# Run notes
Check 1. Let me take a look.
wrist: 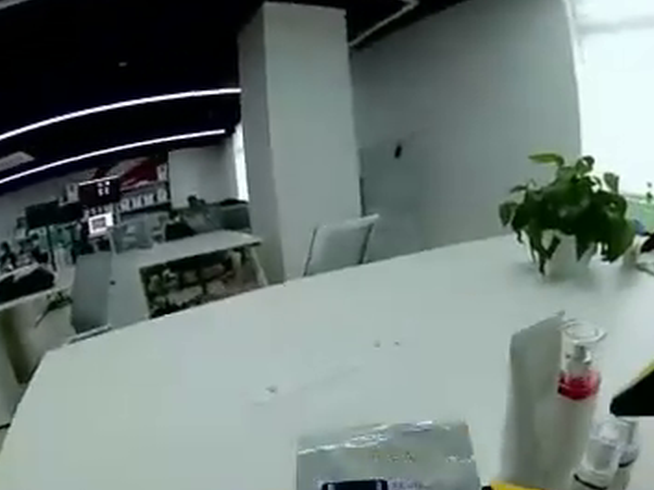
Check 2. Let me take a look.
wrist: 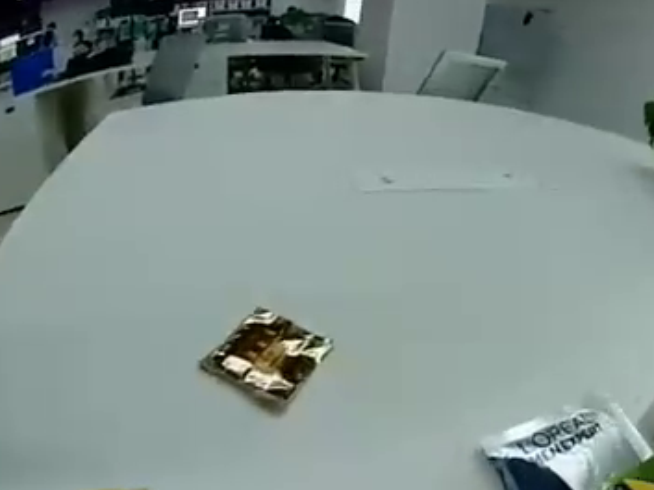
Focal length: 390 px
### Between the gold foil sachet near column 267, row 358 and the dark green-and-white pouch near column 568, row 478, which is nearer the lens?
the dark green-and-white pouch

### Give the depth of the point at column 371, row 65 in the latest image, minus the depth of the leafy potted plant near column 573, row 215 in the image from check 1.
198 cm

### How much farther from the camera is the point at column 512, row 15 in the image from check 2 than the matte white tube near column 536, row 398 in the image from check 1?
257 cm

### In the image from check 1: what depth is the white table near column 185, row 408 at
approximately 52 cm

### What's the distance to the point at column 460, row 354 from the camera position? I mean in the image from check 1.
approximately 58 cm

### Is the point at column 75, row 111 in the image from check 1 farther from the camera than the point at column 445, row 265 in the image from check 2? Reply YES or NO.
YES

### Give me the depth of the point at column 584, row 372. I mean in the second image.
approximately 23 cm

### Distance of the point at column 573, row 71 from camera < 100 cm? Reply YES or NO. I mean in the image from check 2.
NO

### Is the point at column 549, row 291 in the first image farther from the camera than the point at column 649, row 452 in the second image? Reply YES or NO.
YES

